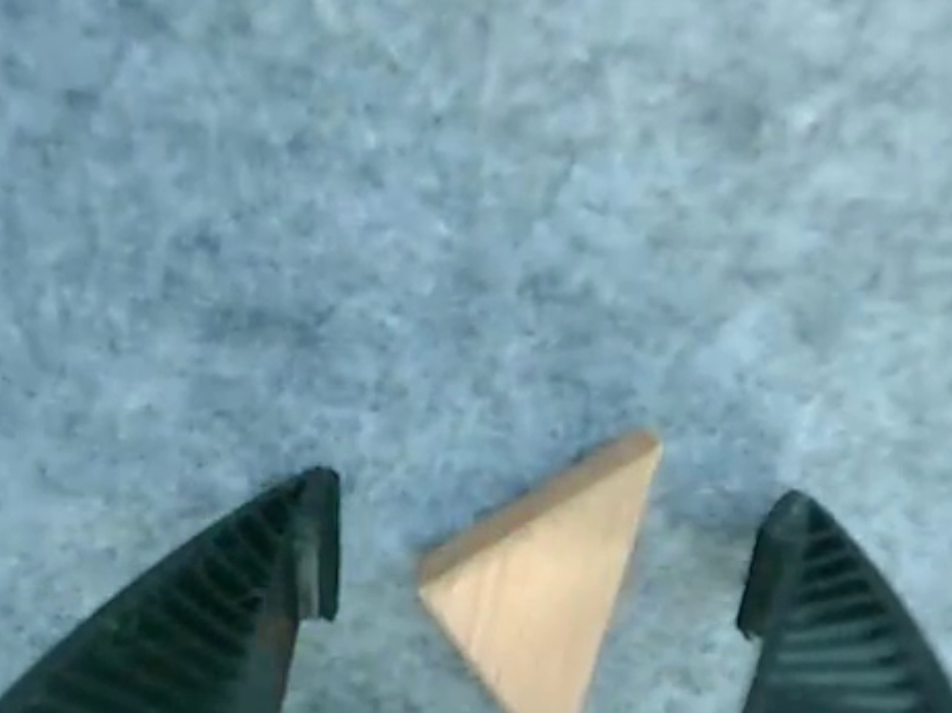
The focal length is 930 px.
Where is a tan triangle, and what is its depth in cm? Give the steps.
Position in the image: (522, 588)
Opposite edges: (439, 548), (613, 604)
Size in the image = sqrt((613 - 439)^2 + (604 - 548)^2) = 183 px
Physical size: about 2.2 cm
Depth = focal length * physical size / size in the image = 930 * 2.2 / 183 = 11.2 cm
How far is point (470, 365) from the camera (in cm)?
11.5
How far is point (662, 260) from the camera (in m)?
0.11
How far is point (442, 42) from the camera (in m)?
0.10
